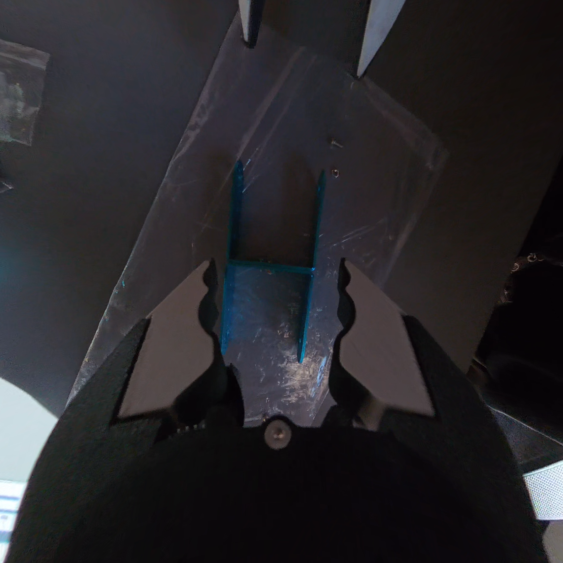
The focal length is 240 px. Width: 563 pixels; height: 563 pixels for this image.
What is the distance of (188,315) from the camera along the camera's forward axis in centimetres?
9.0

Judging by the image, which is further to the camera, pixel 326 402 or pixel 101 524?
pixel 326 402

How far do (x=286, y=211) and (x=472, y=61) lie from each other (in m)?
0.160

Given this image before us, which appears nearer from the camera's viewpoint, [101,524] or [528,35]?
[101,524]

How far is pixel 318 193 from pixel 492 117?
0.133 meters

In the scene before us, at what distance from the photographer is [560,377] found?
0.200 metres

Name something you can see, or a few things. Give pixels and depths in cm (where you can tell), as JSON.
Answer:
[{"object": "blue metal U-bracket", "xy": [271, 268]}, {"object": "clear plastic bag", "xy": [365, 213]}, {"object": "loose screw", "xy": [336, 145], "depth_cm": 16.4}]

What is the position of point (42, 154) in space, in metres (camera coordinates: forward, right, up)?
(0.160, -0.162, 0.086)

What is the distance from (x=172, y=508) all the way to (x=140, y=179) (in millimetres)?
183

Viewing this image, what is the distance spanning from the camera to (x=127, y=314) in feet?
0.567

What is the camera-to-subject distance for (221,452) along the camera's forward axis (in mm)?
49

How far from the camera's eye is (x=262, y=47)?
15.6cm

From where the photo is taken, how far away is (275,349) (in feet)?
0.585

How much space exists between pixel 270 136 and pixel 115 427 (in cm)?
17.4

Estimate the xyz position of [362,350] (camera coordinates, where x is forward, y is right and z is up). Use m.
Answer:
(0.076, 0.026, -0.022)

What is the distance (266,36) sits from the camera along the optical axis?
15.6 centimetres

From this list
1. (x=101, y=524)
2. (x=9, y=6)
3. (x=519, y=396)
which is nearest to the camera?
(x=101, y=524)

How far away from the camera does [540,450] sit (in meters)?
0.341
